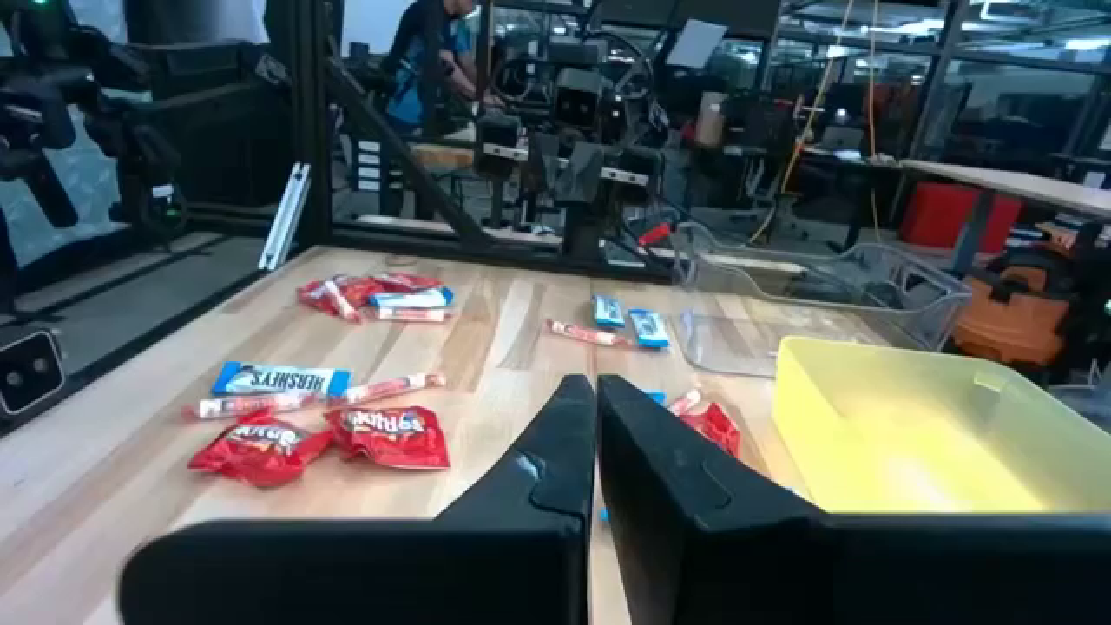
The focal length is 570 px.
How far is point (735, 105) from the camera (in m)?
3.700
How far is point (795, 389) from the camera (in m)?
0.415
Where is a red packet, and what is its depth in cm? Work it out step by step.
Position in the image: (394, 434)
Opposite edges: (335, 437), (443, 437)
Size in pixels = 443 − 335 = 108 px
Physical size ≈ 6.9 cm
Distance = focal length × physical size ÷ size in pixels = 570 × 6.9 ÷ 108 = 36.4 cm
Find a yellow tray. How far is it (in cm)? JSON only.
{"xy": [924, 433], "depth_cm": 46.8}
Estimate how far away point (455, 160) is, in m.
1.699
